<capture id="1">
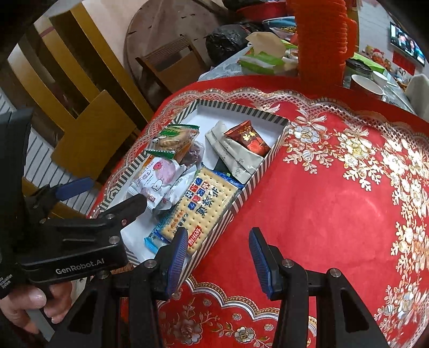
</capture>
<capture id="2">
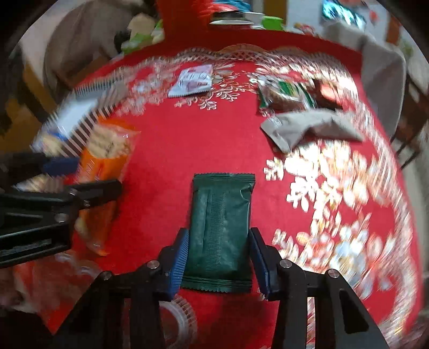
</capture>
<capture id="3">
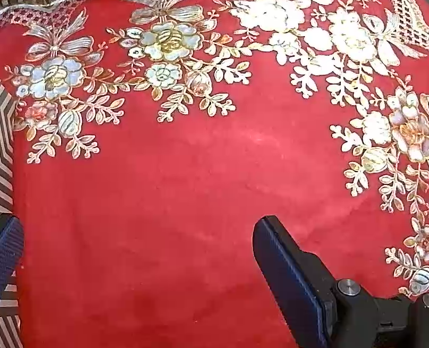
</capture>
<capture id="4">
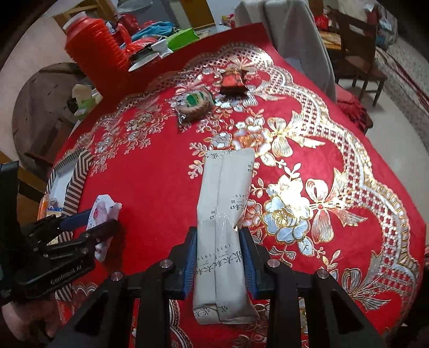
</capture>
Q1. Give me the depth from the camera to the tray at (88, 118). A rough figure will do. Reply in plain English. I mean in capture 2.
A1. I'd estimate 18cm.

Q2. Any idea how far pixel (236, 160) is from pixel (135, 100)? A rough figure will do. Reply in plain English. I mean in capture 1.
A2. Around 77cm.

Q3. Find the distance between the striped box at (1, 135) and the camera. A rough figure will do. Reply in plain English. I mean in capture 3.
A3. It's 20cm away.

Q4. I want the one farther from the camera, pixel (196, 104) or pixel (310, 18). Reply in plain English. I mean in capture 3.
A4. Pixel (310, 18), it's more distant.

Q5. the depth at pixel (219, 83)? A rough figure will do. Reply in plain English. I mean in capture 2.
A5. Close to 22cm.

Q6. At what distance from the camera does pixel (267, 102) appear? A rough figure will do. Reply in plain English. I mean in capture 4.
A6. Looks like 22cm.

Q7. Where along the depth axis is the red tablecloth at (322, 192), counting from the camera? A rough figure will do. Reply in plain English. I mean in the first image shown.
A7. It's roughly 21cm from the lens.

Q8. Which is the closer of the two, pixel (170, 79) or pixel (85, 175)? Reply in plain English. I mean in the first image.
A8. Pixel (85, 175).

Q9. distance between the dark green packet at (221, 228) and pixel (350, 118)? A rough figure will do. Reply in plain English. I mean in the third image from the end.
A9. Best guess: 26cm.

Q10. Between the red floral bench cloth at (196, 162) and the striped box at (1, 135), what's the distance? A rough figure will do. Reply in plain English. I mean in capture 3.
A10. Around 15cm.

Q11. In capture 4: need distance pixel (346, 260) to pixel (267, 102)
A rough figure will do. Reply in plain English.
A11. roughly 24cm

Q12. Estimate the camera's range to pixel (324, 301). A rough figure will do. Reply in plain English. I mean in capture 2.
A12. Its depth is about 5cm.

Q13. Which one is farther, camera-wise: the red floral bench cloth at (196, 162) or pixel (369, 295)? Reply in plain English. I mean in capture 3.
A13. The red floral bench cloth at (196, 162) is deeper.

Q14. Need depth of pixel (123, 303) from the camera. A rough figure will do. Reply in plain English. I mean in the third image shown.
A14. Maybe 20cm.

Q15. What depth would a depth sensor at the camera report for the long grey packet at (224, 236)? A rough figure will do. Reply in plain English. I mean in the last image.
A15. About 10cm from the camera.

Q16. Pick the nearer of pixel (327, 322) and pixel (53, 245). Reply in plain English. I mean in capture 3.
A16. Pretty sure it's pixel (327, 322).

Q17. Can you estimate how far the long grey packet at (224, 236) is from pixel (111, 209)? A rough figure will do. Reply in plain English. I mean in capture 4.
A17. I'd say 14cm.

